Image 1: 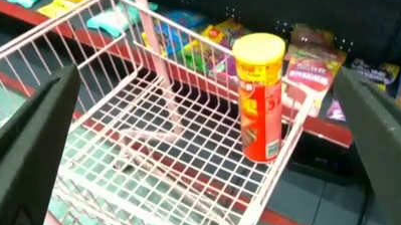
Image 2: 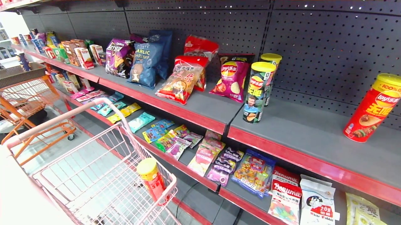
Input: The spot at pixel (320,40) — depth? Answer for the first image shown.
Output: 37.2 in
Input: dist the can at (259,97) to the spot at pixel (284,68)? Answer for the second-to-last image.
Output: 16.9 in
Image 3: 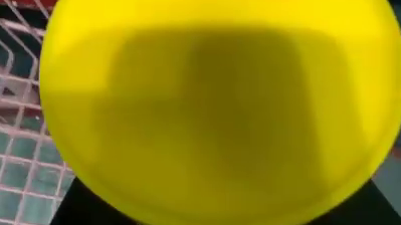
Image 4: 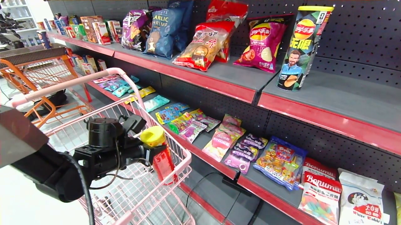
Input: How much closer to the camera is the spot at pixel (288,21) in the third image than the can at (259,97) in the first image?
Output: 15.9 in
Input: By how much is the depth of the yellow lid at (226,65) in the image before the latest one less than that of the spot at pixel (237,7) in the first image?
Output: 36.9 in
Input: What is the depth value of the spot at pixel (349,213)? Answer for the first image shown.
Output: 41.2 in
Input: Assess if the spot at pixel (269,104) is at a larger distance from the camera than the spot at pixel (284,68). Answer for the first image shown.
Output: no
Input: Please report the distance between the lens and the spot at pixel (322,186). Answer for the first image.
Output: 43.3 in
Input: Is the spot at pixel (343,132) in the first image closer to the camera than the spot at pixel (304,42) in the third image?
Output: no
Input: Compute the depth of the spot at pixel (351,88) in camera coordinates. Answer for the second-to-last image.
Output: 2.7 in
